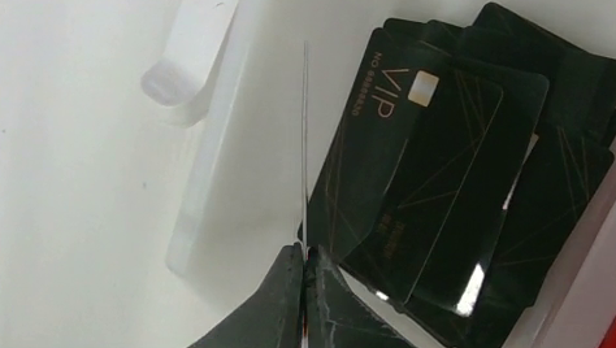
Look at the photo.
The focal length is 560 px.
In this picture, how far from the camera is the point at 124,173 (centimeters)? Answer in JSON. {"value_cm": 29.9}
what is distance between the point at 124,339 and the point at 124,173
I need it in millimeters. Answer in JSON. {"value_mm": 93}
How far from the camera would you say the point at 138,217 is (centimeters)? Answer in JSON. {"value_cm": 29.6}
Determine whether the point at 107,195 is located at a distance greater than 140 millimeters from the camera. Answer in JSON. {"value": true}
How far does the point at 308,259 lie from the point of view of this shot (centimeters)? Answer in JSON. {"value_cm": 13.0}
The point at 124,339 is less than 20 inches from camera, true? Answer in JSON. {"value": true}
